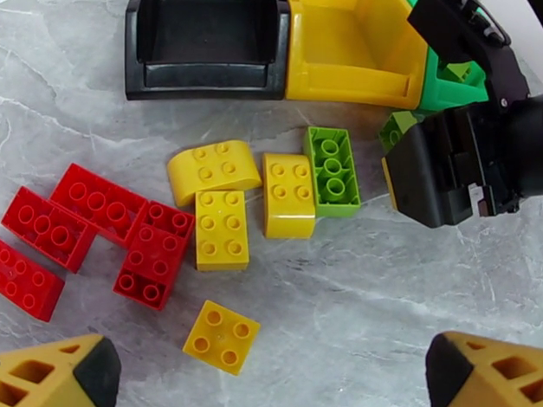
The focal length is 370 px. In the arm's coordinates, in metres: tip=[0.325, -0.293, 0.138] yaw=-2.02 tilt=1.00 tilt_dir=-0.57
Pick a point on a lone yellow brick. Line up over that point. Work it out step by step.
Lone yellow brick: pixel (217, 337)
Spot straight below the gripper: (244, 361)
Gap right in the picture ≈ -0.014 m
Gap up in the picture ≈ 0.012 m
Picture right, in the arm's axes = (cos(yaw), sin(yaw)) = (cos(-2.02), sin(-2.02)) = (-0.434, -0.901)
Picture up, in the arm's axes = (-sin(yaw), cos(yaw)) = (0.901, -0.434)
Move = gap right * picture right + gap up * picture up = -0.014 * (-0.434, -0.901) + 0.012 * (0.901, -0.434) = (0.017, 0.007) m
Target = tip + move = (0.325, -0.293) + (0.017, 0.007) = (0.342, -0.286) m
Length of the move = sqrt(0.017^2 + 0.007^2) = 0.018 m
Already lined up (within 0.02 m)? 0.018 < 0.02, so yes
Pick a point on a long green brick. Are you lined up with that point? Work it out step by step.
Long green brick: pixel (332, 170)
Spot straight below the gripper: (244, 361)
Gap right in the picture ≈ 0.064 m
Gap up in the picture ≈ 0.133 m
Picture right, in the arm's axes = (cos(yaw), sin(yaw)) = (cos(-2.02), sin(-2.02)) = (-0.434, -0.901)
Picture up, in the arm's axes = (-sin(yaw), cos(yaw)) = (0.901, -0.434)
Move = gap right * picture right + gap up * picture up = 0.064 * (-0.434, -0.901) + 0.133 * (0.901, -0.434) = (0.092, -0.115) m
Target = tip + move = (0.325, -0.293) + (0.092, -0.115) = (0.417, -0.408) m
Length of the move = sqrt(0.092^2 + (-0.115)^2) = 0.147 m
Lined up (within 0.02 m)? 0.147 >= 0.02, so no
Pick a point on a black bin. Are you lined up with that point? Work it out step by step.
Black bin: pixel (203, 78)
Spot straight below the gripper: (244, 361)
Gap right in the picture ≈ -0.036 m
Gap up in the picture ≈ 0.187 m
Picture right, in the arm's axes = (cos(yaw), sin(yaw)) = (cos(-2.02), sin(-2.02)) = (-0.434, -0.901)
Picture up, in the arm's axes = (-sin(yaw), cos(yaw)) = (0.901, -0.434)
Move = gap right * picture right + gap up * picture up = -0.036 * (-0.434, -0.901) + 0.187 * (0.901, -0.434) = (0.184, -0.049) m
Target = tip + move = (0.325, -0.293) + (0.184, -0.049) = (0.509, -0.342) m
Length of the move = sqrt(0.184^2 + (-0.049)^2) = 0.190 m
Lined up (within 0.02 m)? 0.190 >= 0.02, so no
